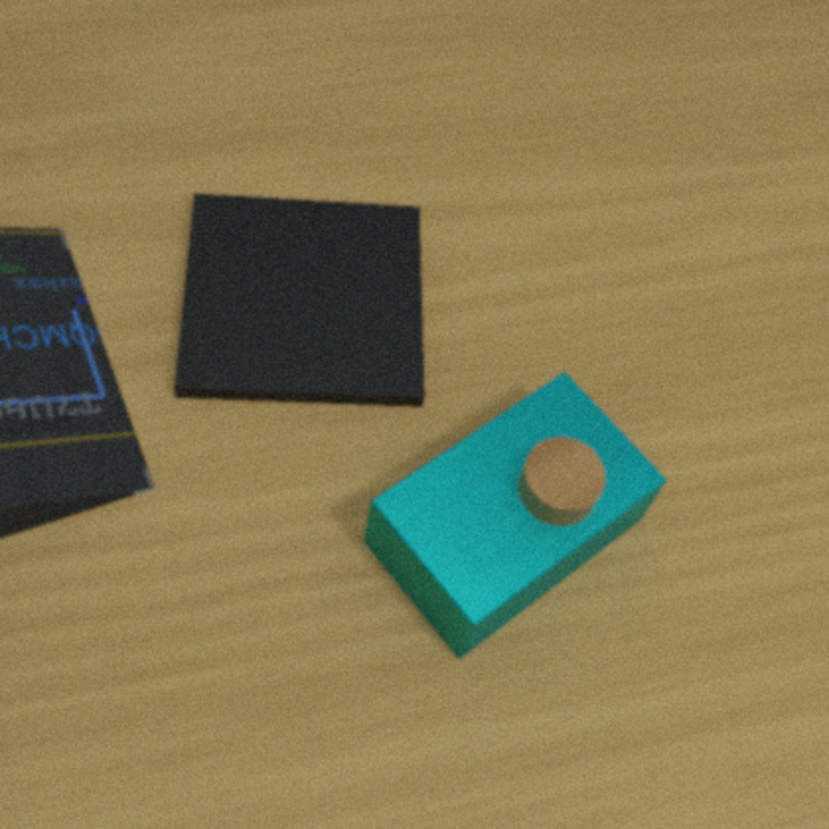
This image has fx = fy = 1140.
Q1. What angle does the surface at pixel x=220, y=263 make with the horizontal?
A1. 0 deg.

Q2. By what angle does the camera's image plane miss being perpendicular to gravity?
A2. 30 deg.

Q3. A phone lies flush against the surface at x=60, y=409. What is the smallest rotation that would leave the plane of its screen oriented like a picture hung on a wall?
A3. 67 deg.

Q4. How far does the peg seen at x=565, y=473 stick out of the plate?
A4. 1cm.

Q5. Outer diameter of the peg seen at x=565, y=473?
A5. 2cm.

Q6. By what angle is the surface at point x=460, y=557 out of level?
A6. 0 deg.

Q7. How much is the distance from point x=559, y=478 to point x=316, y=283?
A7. 11cm.

